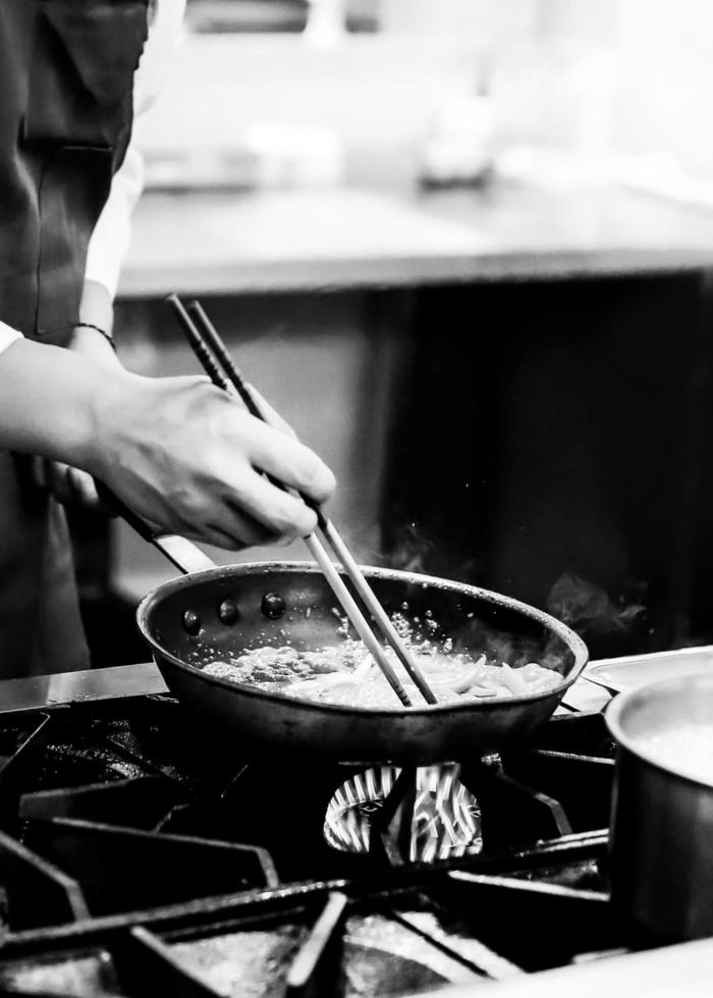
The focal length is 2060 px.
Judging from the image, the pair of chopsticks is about 0.29 m long.
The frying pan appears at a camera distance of 1.35 m.
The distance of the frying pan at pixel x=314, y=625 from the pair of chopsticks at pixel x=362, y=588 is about 0.11 m.
